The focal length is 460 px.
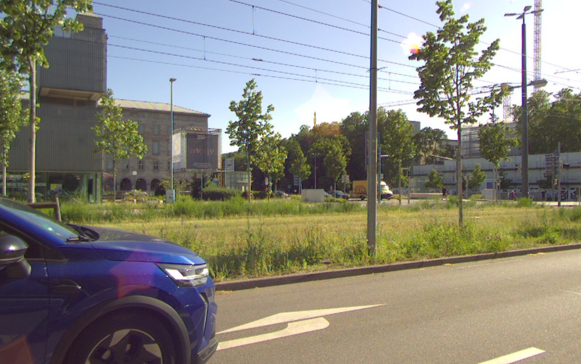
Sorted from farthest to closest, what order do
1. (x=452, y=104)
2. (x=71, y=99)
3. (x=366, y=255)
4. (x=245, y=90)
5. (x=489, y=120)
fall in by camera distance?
1. (x=71, y=99)
2. (x=489, y=120)
3. (x=245, y=90)
4. (x=452, y=104)
5. (x=366, y=255)

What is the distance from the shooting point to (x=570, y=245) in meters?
11.3

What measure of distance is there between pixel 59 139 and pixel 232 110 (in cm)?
1960

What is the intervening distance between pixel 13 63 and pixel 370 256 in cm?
662

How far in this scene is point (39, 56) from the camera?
6.52 m

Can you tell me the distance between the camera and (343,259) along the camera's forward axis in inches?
318

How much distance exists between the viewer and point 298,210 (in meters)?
19.8

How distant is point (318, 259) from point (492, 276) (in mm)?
2708

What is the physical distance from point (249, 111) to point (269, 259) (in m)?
13.8

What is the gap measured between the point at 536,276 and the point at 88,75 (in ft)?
113

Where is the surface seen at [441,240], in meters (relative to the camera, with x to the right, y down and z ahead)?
(3.10, 1.17, 9.91)

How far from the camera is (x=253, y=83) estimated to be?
20506 millimetres

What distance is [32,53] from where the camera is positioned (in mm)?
6573

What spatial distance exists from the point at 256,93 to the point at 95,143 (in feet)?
64.9

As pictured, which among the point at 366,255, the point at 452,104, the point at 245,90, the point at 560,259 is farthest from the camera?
the point at 245,90

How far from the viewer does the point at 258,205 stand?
64.3 ft

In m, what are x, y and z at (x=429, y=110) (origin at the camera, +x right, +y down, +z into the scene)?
(3.44, -1.71, 11.86)

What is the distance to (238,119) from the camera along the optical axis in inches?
819

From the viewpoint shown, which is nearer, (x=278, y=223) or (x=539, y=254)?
(x=539, y=254)

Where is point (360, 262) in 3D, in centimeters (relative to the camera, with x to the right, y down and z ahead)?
(112, 126, 764)

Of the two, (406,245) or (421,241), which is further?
(421,241)

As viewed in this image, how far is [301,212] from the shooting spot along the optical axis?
1946cm

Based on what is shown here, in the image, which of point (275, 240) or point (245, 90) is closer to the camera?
point (275, 240)
